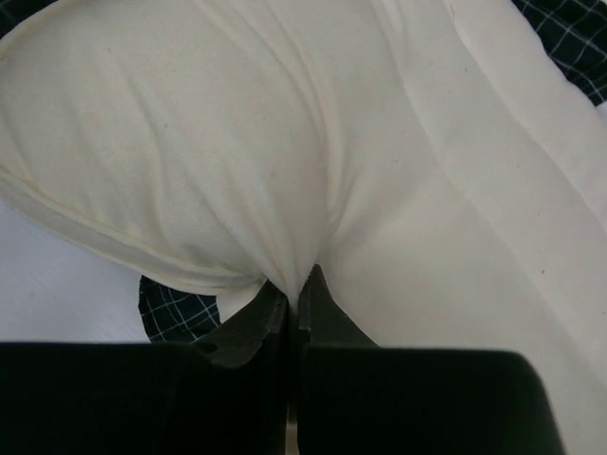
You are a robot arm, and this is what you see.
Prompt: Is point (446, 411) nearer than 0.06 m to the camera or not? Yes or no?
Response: Yes.

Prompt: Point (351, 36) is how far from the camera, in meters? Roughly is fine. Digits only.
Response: 0.23

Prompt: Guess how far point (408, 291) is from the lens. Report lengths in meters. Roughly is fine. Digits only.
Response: 0.23

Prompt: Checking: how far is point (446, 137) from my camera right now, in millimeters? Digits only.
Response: 260

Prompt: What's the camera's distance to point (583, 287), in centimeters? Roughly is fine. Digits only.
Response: 27

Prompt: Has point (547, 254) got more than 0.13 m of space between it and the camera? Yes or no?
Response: Yes.

